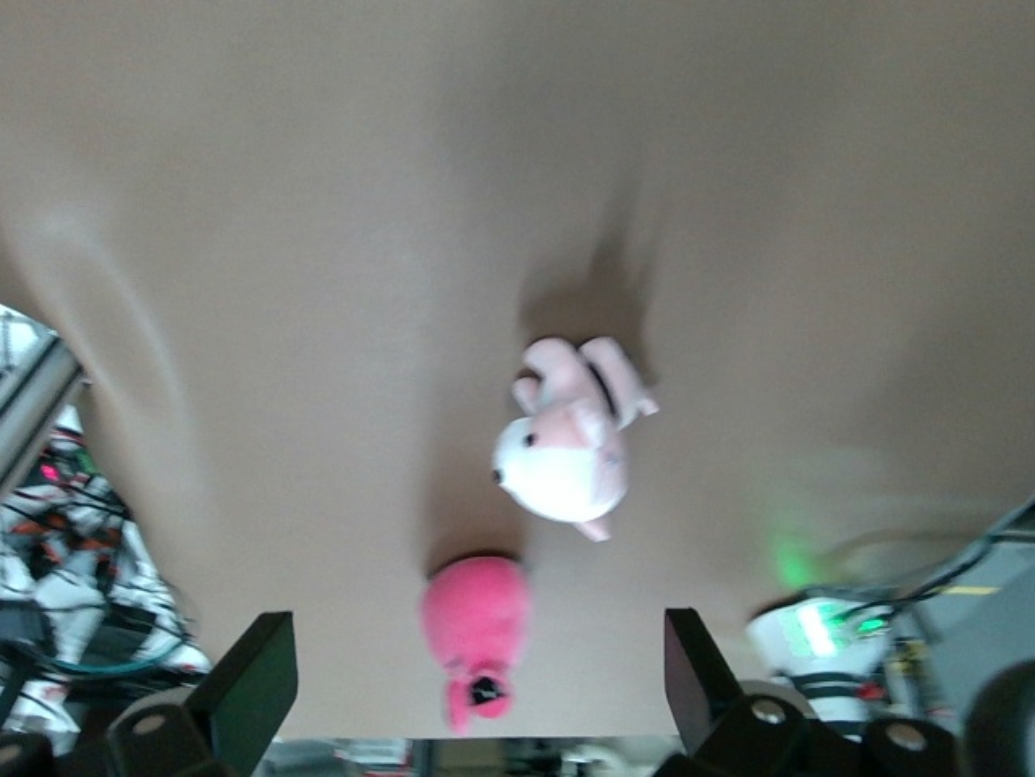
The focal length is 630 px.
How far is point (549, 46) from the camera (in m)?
0.427
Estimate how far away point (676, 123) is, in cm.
46.8
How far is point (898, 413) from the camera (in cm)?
71.1
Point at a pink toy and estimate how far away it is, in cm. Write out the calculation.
Position in the image: (476, 606)
Edge pixels: (462, 560), (504, 711)
Apparent span = √((504 − 462)² + (711 − 560)²) = 157 px
Real span ≈ 19.6 cm
Depth = focal length × real span / apparent span = 630 × 19.6 / 157 = 78.6 cm
